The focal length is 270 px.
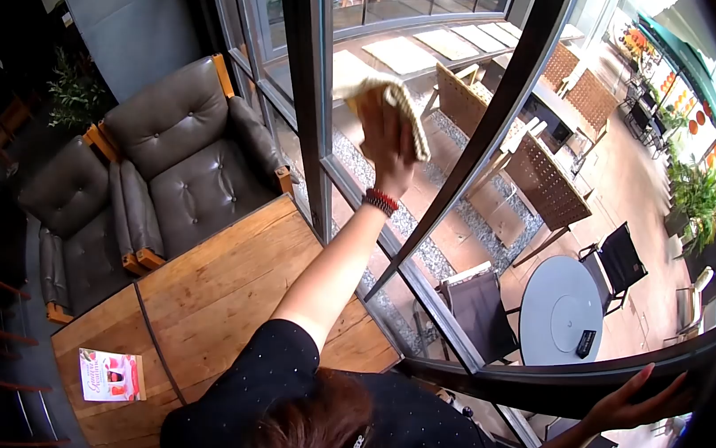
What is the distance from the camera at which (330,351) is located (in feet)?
2.175

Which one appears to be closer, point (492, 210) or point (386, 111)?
point (386, 111)

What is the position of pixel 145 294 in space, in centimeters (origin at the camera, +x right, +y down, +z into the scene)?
(-65.2, 23.6, 64.5)

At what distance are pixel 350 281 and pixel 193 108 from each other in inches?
42.01

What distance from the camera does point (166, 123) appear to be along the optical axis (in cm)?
91.4

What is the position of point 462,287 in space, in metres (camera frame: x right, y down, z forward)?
(0.547, 0.334, 1.330)

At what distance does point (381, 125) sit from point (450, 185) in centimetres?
13.2

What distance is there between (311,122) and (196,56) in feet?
2.791

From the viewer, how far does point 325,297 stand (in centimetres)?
34.4

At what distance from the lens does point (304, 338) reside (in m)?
0.298

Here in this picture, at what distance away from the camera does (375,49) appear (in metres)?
1.690

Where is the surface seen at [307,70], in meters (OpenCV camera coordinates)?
(-0.094, -0.303, 0.475)

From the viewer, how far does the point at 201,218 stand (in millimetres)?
1003

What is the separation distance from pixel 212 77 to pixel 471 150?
1117 millimetres

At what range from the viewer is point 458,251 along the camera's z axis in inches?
69.22

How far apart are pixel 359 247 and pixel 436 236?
1.506 meters

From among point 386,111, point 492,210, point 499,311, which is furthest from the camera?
point 492,210

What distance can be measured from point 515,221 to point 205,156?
215.4cm

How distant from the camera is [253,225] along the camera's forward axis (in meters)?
0.804

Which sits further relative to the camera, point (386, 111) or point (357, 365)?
point (357, 365)

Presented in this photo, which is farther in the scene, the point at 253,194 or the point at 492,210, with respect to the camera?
the point at 492,210

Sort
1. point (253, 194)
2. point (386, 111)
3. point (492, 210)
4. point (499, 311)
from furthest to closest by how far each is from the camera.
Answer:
1. point (492, 210)
2. point (499, 311)
3. point (253, 194)
4. point (386, 111)

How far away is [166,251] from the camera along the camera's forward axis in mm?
884
